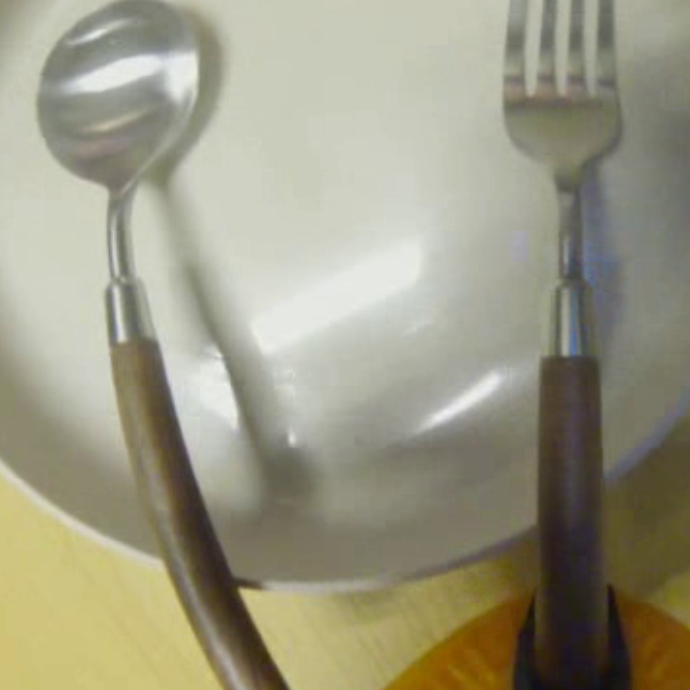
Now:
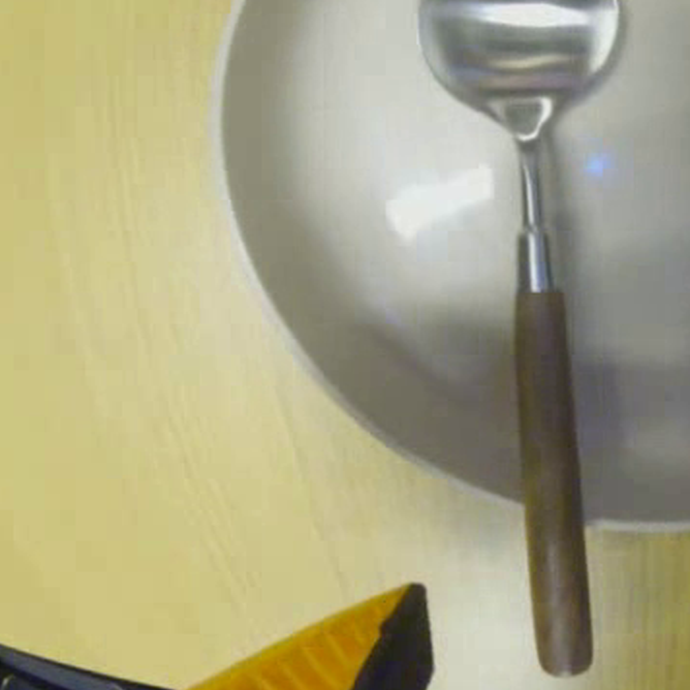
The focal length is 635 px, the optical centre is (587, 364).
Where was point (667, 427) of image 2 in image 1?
[361, 471]
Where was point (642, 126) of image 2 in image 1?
[243, 146]
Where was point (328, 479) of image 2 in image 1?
[91, 570]
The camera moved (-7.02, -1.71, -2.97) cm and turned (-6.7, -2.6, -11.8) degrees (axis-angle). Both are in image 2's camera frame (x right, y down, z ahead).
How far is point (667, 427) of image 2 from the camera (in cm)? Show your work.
In image 1: (361, 471)
Lens distortion: too large to triangulate
Estimated depth: about 16.4 cm
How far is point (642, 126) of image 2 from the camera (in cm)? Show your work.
In image 1: (243, 146)
Lens distortion: too large to triangulate
Estimated depth: about 14.4 cm
